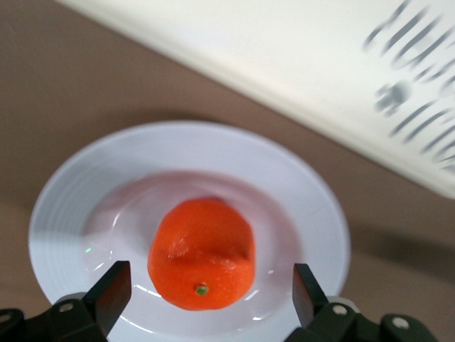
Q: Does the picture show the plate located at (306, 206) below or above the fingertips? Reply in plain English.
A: The plate located at (306, 206) appears above the fingertips in the picture.
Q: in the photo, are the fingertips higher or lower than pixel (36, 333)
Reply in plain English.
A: The fingertips are higher in the photo.
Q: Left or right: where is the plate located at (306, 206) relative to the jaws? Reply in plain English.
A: For alignment with the plate, the direction of travel is right.
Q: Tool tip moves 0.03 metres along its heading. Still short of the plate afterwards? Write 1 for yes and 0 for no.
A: 0
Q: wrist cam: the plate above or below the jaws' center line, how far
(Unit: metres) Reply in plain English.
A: In the wrist camera image, the vertical offset of the plate from the gripper's pointing line is 0.040 metres up.
